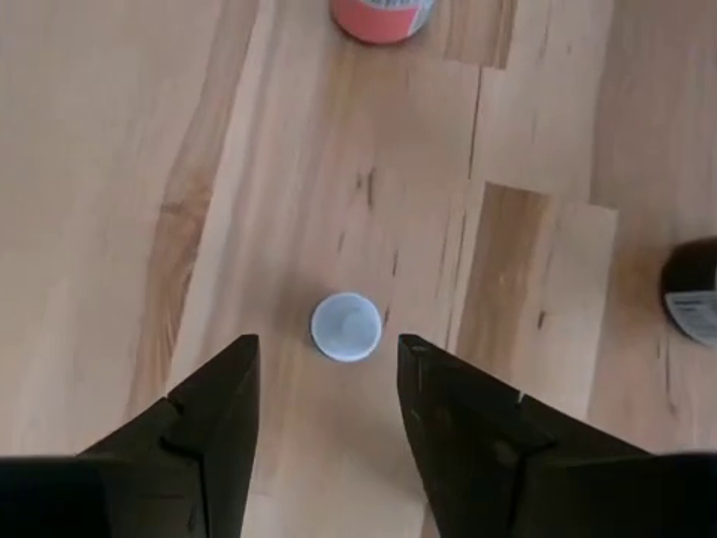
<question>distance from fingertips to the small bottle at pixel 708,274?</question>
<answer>0.114 m</answer>
